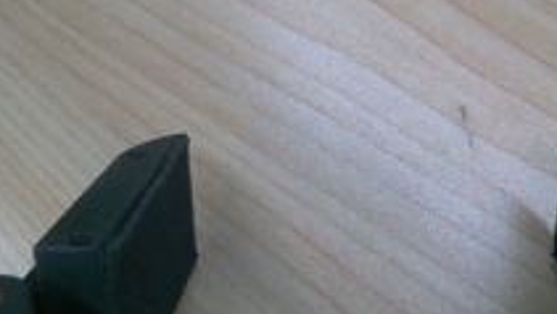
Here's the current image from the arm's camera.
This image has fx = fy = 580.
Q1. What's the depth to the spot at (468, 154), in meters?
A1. 0.112 m

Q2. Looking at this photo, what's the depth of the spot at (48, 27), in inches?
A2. 5.3 in

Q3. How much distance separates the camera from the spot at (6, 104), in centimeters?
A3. 12.6 cm

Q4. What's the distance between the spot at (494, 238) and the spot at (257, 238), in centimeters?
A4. 4.4 cm

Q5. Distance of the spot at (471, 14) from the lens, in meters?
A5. 0.128 m

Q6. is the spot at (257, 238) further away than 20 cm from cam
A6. no

